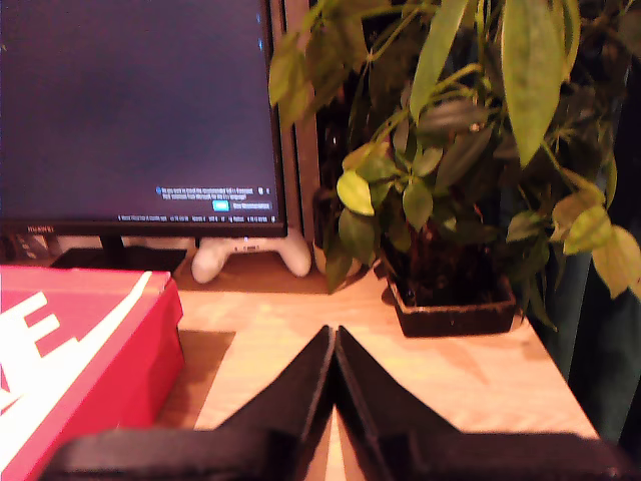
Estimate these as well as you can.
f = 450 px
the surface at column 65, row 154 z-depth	472 millimetres.
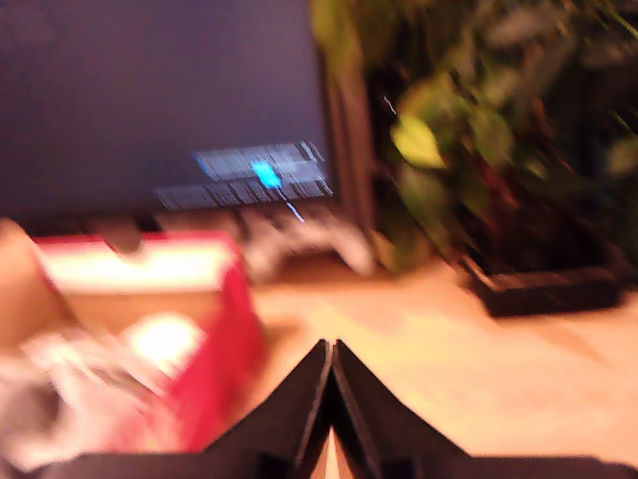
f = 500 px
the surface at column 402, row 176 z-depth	444 millimetres.
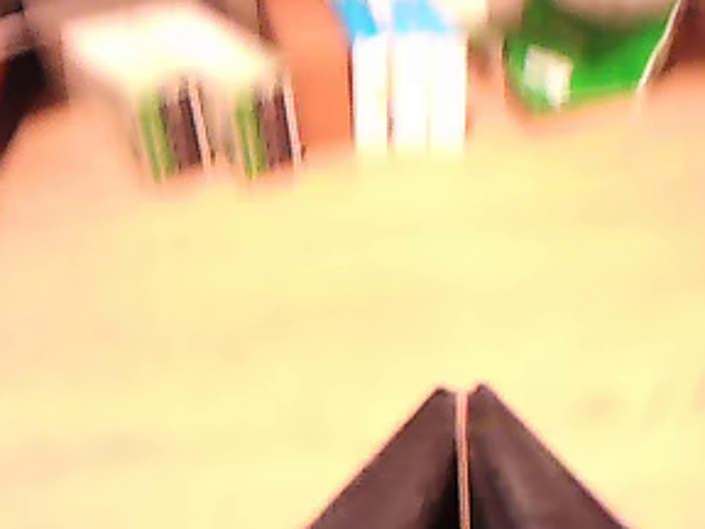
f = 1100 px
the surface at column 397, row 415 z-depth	365 millimetres.
